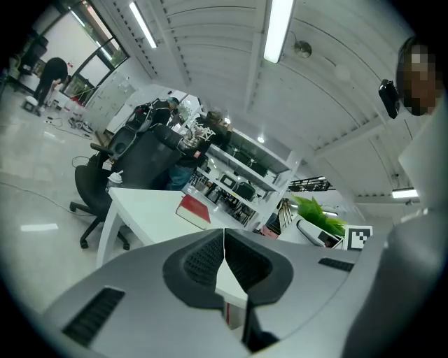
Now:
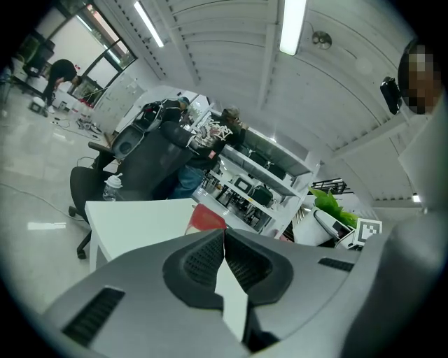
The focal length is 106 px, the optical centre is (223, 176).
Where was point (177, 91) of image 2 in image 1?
[168, 90]
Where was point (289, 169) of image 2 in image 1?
[271, 167]
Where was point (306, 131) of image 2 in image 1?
[289, 131]
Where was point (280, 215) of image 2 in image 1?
[261, 208]
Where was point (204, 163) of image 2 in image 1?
[191, 162]
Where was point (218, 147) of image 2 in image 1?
[202, 147]
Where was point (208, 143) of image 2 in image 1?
[193, 144]
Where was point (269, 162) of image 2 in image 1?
[253, 160]
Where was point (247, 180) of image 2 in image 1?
[232, 177]
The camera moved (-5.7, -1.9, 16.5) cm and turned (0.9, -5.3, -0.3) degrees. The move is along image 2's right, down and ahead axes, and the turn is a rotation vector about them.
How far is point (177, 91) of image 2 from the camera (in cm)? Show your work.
Same point in image 1: (168, 90)
Lens distortion: too large to triangulate
Depth: about 397.5 cm
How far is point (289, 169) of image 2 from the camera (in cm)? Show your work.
Same point in image 1: (271, 167)
Lens distortion: too large to triangulate
Depth: about 179.2 cm
